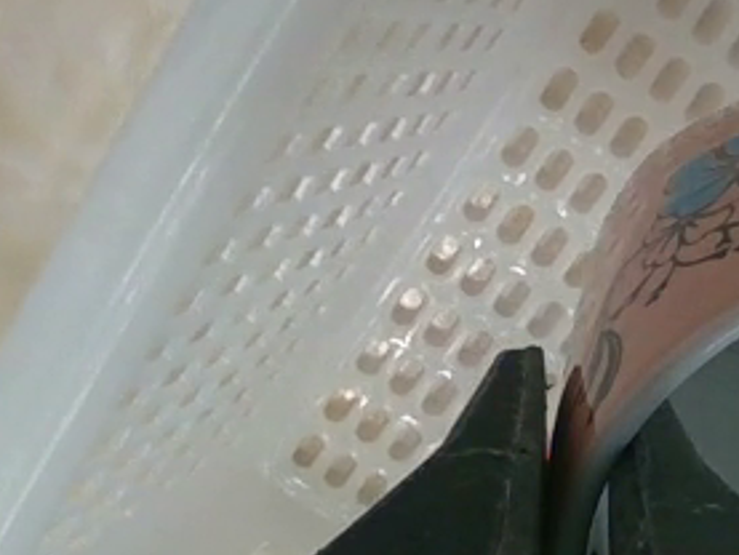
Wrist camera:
The surface at (x=161, y=380) lies at a distance from the surface at (x=540, y=153) of about 101 mm.
In camera coordinates, the surface at (x=540, y=153) has a depth of 258 mm.
Along the optical axis, the surface at (x=76, y=137) is offset behind the surface at (x=161, y=380) by 79 mm.
The distance from the camera to the surface at (x=470, y=334) is 276 mm.
The surface at (x=470, y=334) and the surface at (x=76, y=137) are 103 mm apart.
Looking at the surface at (x=246, y=100) and the surface at (x=377, y=198), the camera sits closer to the surface at (x=246, y=100).
